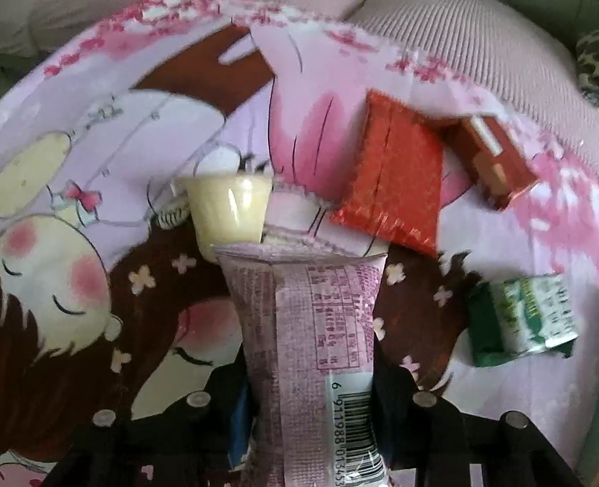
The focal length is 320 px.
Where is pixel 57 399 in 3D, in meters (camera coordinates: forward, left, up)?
(0.105, 0.119, -0.073)

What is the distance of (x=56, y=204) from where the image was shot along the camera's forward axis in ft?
0.45

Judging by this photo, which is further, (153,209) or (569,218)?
(569,218)

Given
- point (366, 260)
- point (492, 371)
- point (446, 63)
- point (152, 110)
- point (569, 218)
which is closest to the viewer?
point (366, 260)

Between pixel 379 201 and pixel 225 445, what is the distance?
0.419 feet

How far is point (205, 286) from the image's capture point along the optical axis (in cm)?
14.2

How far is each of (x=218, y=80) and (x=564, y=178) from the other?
29.7 centimetres

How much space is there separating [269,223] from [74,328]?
0.11 m

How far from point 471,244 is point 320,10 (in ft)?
1.17

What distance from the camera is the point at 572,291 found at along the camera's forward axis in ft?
0.53

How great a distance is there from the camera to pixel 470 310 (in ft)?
0.48

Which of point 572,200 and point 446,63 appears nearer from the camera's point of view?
point 572,200

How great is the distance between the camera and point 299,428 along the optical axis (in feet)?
0.27

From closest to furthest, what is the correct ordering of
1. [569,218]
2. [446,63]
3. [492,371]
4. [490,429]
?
[490,429]
[492,371]
[569,218]
[446,63]

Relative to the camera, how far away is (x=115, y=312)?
0.13 meters

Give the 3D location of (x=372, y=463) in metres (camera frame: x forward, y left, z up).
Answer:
(0.077, -0.022, -0.066)

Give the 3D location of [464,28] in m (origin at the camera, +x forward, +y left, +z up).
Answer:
(0.309, -0.217, 0.294)

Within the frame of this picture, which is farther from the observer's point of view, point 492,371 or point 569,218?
point 569,218

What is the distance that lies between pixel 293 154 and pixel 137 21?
0.760ft

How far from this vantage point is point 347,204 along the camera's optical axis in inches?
5.92

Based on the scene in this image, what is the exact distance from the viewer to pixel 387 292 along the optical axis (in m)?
0.15

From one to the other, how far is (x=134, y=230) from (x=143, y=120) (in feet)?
0.23

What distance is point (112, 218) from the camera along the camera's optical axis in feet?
0.47
